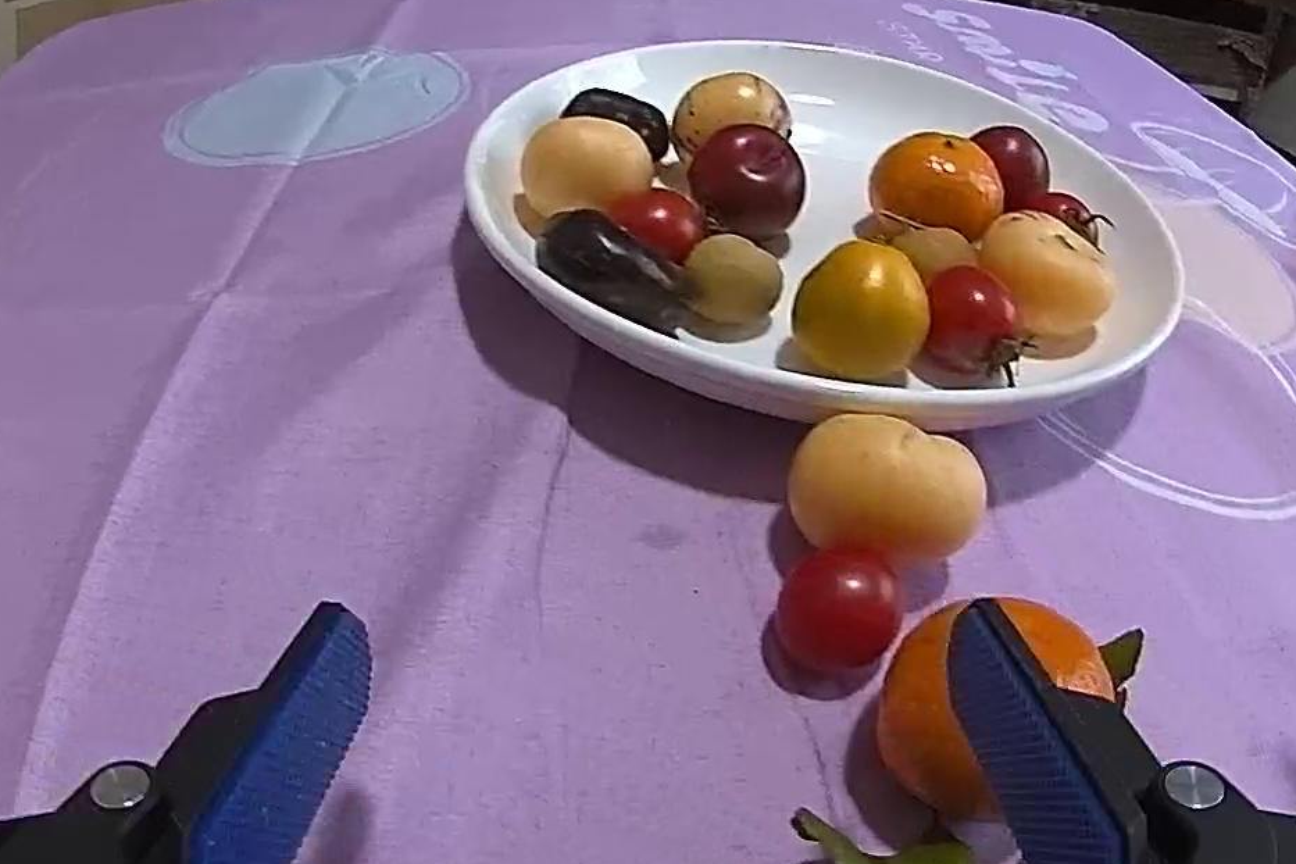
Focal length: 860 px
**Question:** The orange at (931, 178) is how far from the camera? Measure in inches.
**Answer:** 10.7 in

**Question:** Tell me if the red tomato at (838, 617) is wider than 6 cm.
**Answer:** no

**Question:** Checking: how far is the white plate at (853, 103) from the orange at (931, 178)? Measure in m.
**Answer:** 0.122 m

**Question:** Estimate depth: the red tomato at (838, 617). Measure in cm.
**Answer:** 16.6 cm

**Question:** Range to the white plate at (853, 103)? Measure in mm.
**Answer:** 377 mm

